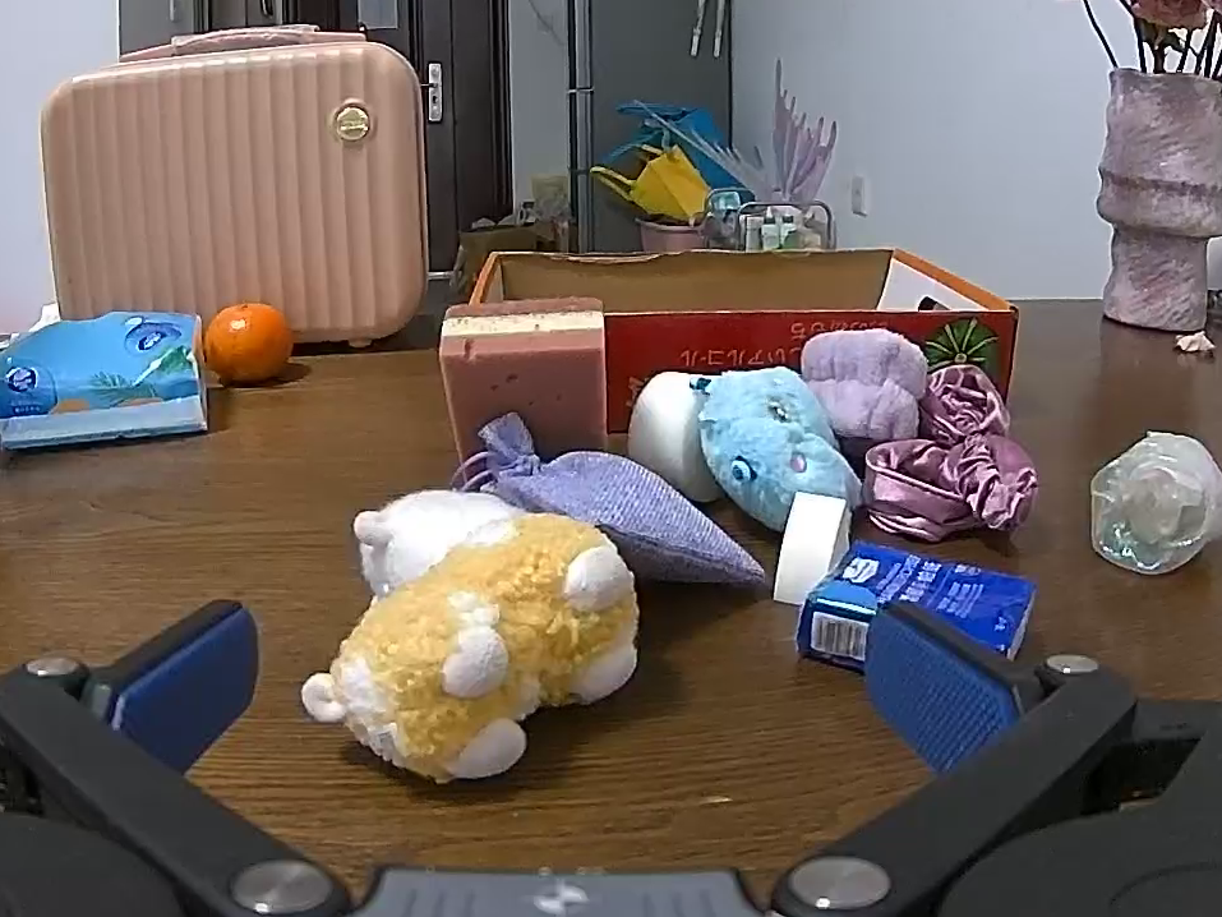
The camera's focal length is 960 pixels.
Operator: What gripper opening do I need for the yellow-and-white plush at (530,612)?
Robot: 52 millimetres.
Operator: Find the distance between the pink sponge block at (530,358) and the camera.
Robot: 400 millimetres.
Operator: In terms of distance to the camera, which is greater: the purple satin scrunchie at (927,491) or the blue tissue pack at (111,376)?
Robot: The blue tissue pack.
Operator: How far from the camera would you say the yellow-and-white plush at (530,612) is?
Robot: 271 millimetres.
